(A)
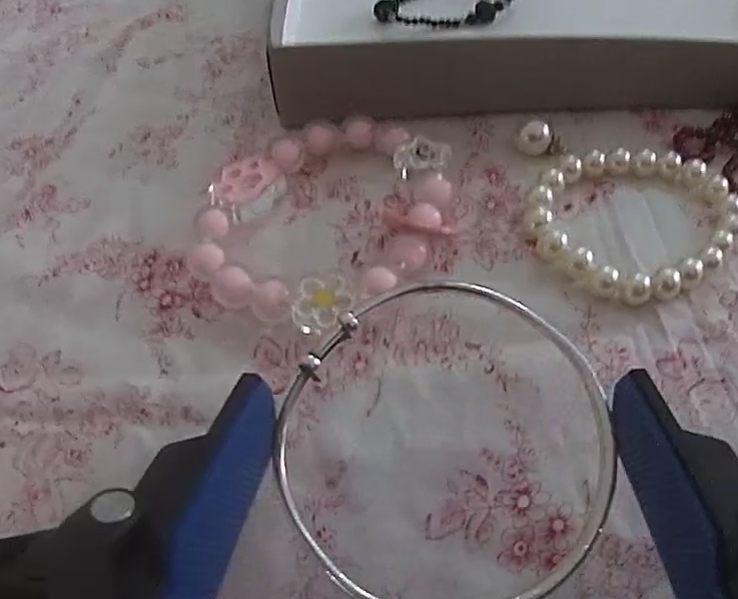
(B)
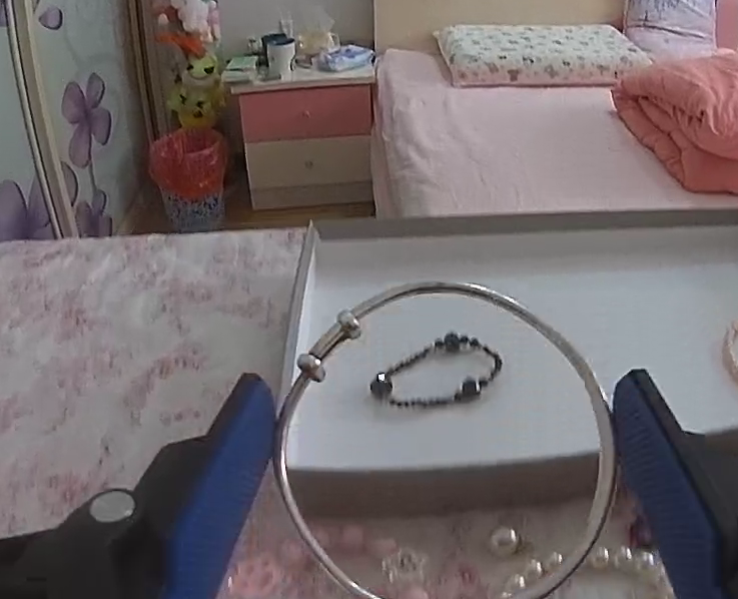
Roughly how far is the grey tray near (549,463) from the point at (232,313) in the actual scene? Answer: The distance from the grey tray near (549,463) to the point at (232,313) is 228 millimetres.
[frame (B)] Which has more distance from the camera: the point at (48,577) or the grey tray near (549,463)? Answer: In terms of distance to the camera, between the grey tray near (549,463) and the point at (48,577) the larger belongs to the grey tray near (549,463).
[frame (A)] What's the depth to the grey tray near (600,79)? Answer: The grey tray near (600,79) sits 205 millimetres from the camera.
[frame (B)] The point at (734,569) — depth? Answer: In camera coordinates, the point at (734,569) has a depth of 63 millimetres.
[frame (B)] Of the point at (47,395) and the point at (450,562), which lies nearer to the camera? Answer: Looking at the point at (47,395) and the point at (450,562), the camera sits closer to the point at (450,562).
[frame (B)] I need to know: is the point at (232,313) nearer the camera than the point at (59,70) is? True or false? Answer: True
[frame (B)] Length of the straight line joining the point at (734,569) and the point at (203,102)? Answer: The point at (734,569) and the point at (203,102) are 2178 millimetres apart.
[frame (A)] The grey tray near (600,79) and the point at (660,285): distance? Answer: A straight line from the grey tray near (600,79) to the point at (660,285) would be 88 millimetres long.
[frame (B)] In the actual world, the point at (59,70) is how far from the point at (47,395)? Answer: The direct distance between the point at (59,70) and the point at (47,395) works out to 1495 millimetres.
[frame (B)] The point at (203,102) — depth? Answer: The point at (203,102) lies at roughly 2022 millimetres from the camera.
